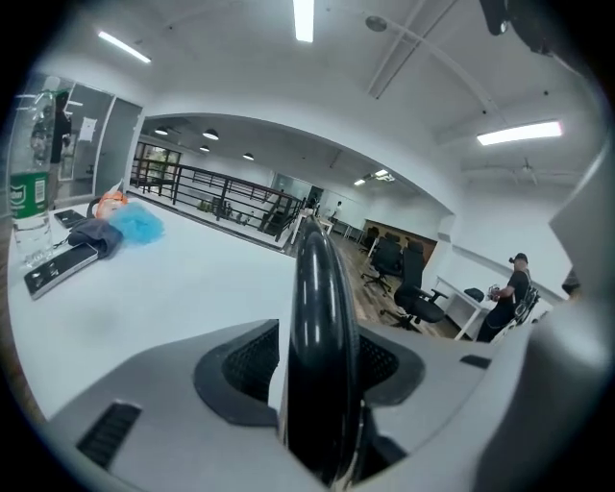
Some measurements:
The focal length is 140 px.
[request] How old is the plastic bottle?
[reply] The photo can't show how old the bottle is.
[request] What's the spatial distance between point (x=201, y=214) and point (x=437, y=267) (metres)? Leave out the unit.
[reply] 5.58
[request] If I'm looking through this camera, how far away is point (x=359, y=210) (metres)? Leave out the unit.
[reply] 5.20
[request] Checking: how far is point (x=381, y=248) from the chair located at (x=411, y=302) (metres)? Leave out the unit.
[reply] 1.50
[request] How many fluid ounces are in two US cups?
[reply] There are 16 US fluid ounces in two US cups.
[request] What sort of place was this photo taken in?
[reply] It looks like an indoor office or workspace with white walls and bright ceiling lights.
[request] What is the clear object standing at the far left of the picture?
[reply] A plastic bottle with a green label
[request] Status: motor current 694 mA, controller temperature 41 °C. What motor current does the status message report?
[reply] 694 mA
